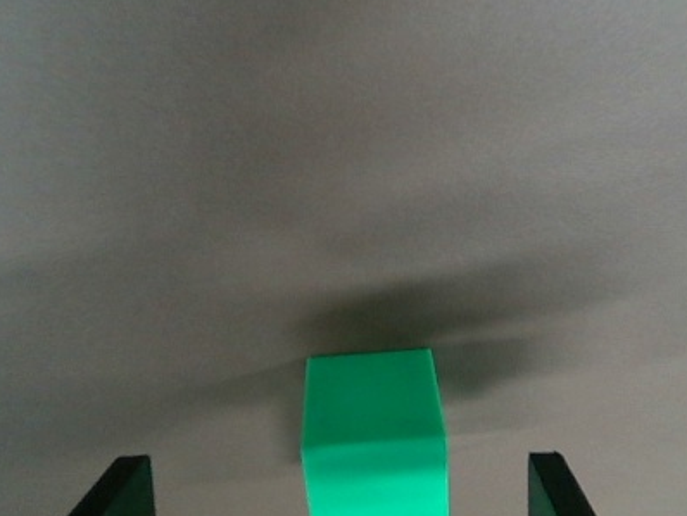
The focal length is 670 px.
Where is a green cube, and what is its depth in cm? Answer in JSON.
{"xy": [377, 451], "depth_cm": 15.8}
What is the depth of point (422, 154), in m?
0.161
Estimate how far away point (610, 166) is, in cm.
16.5
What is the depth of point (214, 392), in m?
0.191
